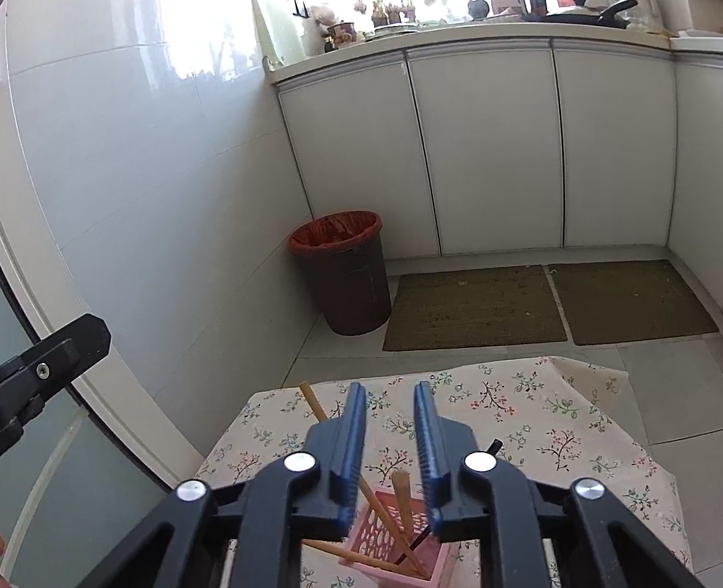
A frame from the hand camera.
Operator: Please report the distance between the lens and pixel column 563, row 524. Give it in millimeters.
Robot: 58
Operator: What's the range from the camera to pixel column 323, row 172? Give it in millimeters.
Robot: 1058
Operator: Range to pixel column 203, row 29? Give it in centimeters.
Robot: 61.0
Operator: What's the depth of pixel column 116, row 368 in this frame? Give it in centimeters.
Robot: 35.7
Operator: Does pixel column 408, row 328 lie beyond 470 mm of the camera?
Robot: yep
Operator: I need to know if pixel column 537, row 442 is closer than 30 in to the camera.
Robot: yep
